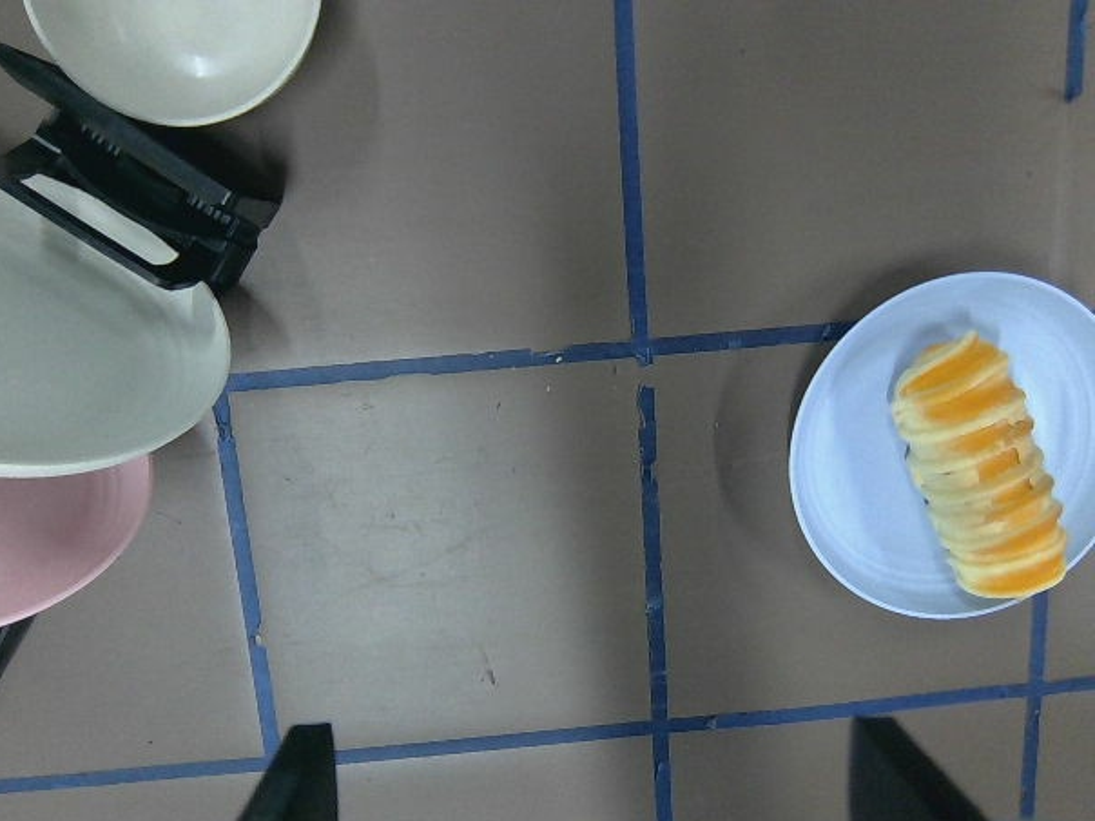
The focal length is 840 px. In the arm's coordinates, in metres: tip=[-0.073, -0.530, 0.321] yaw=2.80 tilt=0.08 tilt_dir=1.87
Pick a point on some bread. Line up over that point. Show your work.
Bread: at (963, 421)
Going straight down, the gripper lands at: (518, 439)
Gap right in the picture ≈ 0.235 m
Gap up in the picture ≈ 0.010 m
Picture right, in the arm's axes = (cos(yaw), sin(yaw)) = (cos(2.80), sin(2.80)) = (-0.942, 0.335)
Picture up, in the arm's axes = (-sin(yaw), cos(yaw)) = (-0.335, -0.942)
Move = gap right * picture right + gap up * picture up = 0.235 * (-0.942, 0.335) + 0.010 * (-0.335, -0.942) = (-0.225, 0.069) m
New position = tip + move = (-0.073, -0.530) + (-0.225, 0.069) = (-0.298, -0.461) m
Distance to move = sqrt((-0.225)^2 + 0.069^2) = 0.235 m
Lined up before the move (within 0.02 m)? 0.235 >= 0.02, so no
